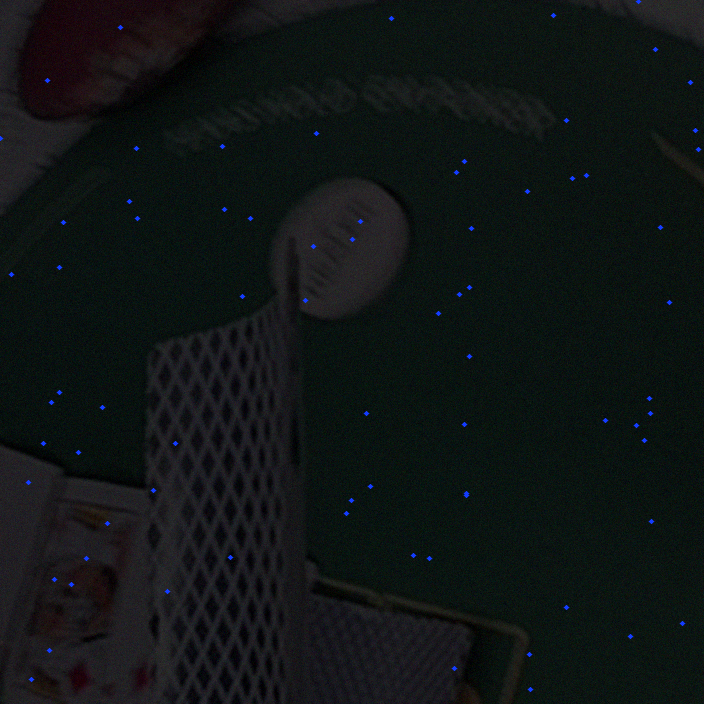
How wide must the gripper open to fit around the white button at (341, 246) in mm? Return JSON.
{"value_mm": 43}
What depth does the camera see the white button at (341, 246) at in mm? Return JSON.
{"value_mm": 303}
